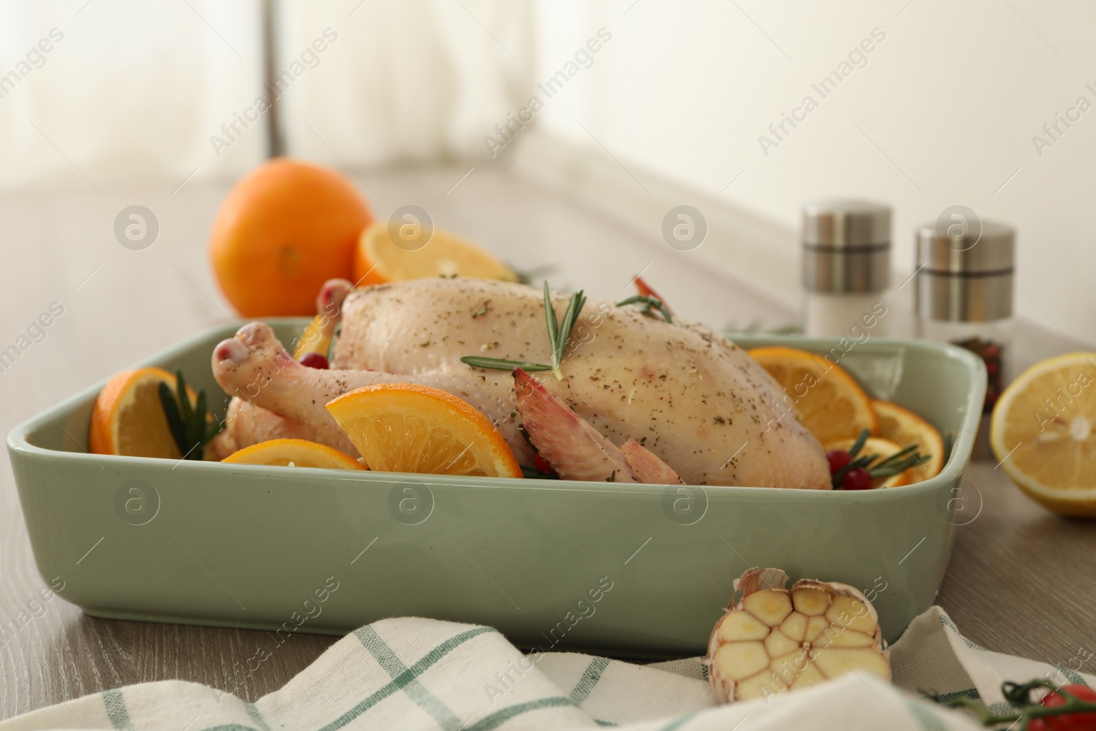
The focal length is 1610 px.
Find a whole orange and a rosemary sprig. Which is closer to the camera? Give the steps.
Whole orange: pixel (285, 237), depth: about 88.7 cm
Rosemary sprig: pixel (553, 339), depth: about 57.1 cm
Depths: 57.1 < 88.7
Closer: rosemary sprig
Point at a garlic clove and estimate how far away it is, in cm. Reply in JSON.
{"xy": [849, 661], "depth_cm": 49.1}
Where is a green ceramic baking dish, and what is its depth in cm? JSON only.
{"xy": [475, 529], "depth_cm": 51.8}
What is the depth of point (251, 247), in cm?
88.3
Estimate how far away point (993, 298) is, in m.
0.719
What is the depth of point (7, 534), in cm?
65.3
